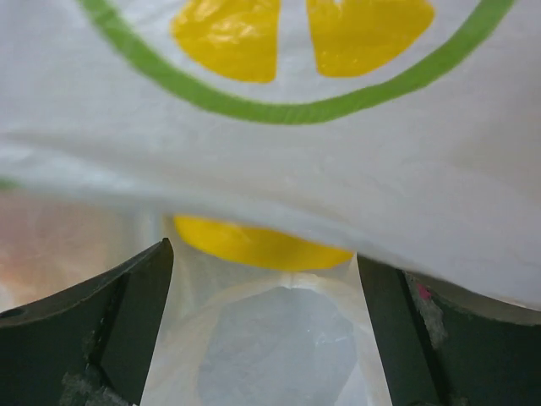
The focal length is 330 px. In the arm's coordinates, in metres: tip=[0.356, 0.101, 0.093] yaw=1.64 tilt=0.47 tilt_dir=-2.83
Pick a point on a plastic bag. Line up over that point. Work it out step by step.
Plastic bag: pixel (378, 133)
Spot straight below the gripper: (276, 200)
Offset right in the image ≈ 0.059 m
Offset up in the image ≈ 0.038 m
Image right, in the arm's axes = (cos(yaw), sin(yaw)) = (cos(1.64), sin(1.64)) = (-0.069, 0.998)
Image up, in the arm's axes = (-sin(yaw), cos(yaw)) = (-0.998, -0.069)
Move = offset right × image right + offset up × image up = 0.059 × (-0.069, 0.998) + 0.038 × (-0.998, -0.069) = (-0.042, 0.056) m
New position = tip + move = (0.356, 0.101) + (-0.042, 0.056) = (0.314, 0.157) m
Length of the move = √((-0.042)² + 0.056²) = 0.070 m
Already lined up (within 0.02 m)? 0.070 ≥ 0.02, so no
